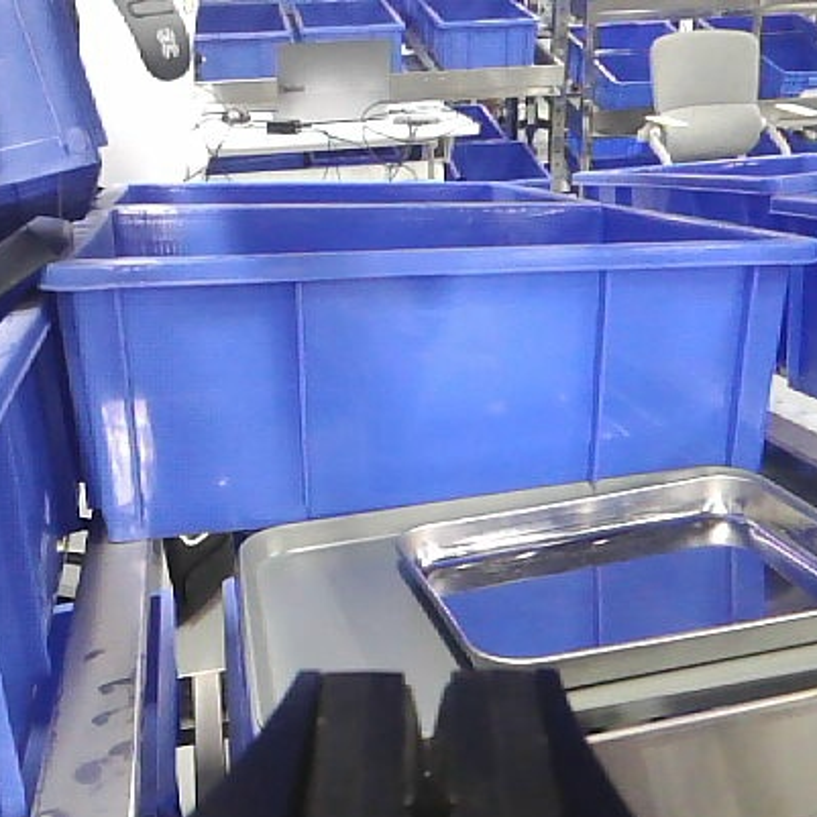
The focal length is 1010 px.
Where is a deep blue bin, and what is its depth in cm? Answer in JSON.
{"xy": [300, 361], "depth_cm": 57.8}
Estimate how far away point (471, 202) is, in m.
0.958
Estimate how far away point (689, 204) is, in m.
0.935
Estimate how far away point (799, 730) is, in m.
0.414
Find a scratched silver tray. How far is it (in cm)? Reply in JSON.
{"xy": [685, 540], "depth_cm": 60.4}
